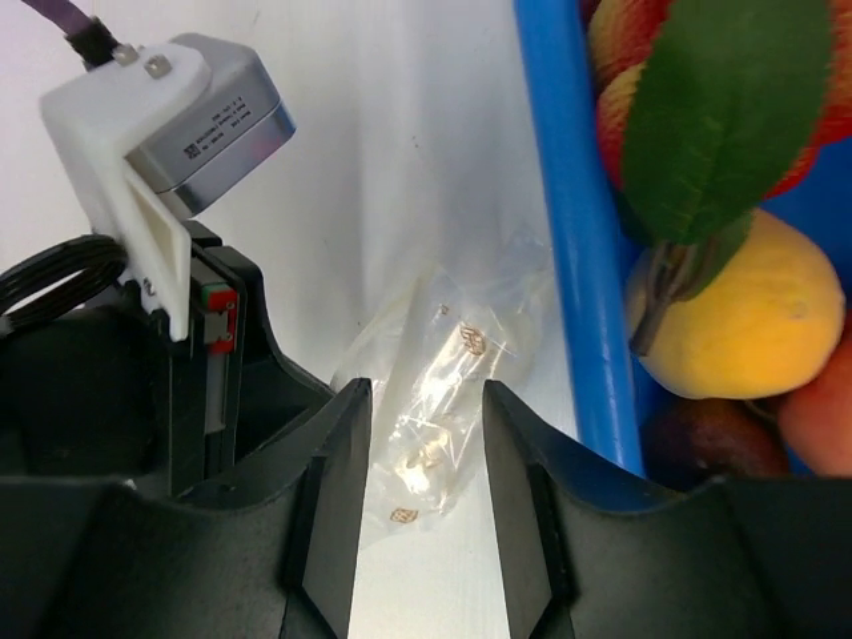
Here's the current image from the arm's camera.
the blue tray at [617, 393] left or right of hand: Right
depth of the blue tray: 15 cm
